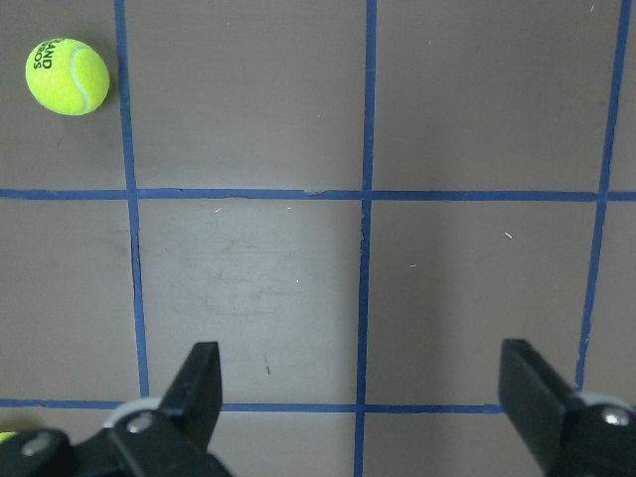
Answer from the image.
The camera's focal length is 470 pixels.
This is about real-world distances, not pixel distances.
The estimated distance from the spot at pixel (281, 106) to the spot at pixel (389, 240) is 17.3 centimetres.
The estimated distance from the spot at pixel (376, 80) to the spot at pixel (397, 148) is 6.8 centimetres.
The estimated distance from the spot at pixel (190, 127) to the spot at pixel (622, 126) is 42.8 centimetres.
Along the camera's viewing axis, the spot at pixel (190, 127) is 46.1 centimetres out.
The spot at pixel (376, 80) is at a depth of 45.1 centimetres.
